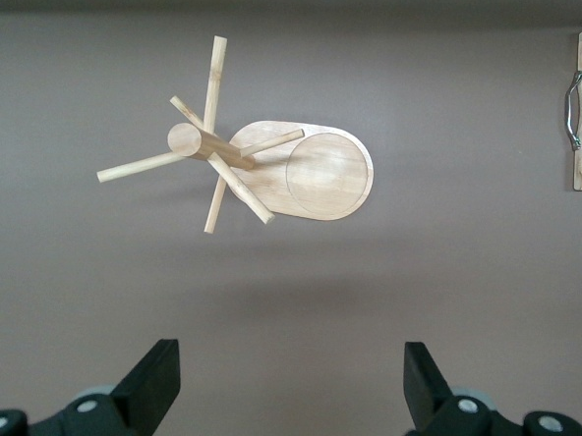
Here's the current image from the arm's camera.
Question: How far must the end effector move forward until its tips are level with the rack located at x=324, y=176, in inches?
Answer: approximately 16.0 inches

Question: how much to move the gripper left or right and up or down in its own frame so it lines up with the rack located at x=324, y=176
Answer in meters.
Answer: right by 0.020 meters / up by 0.069 meters

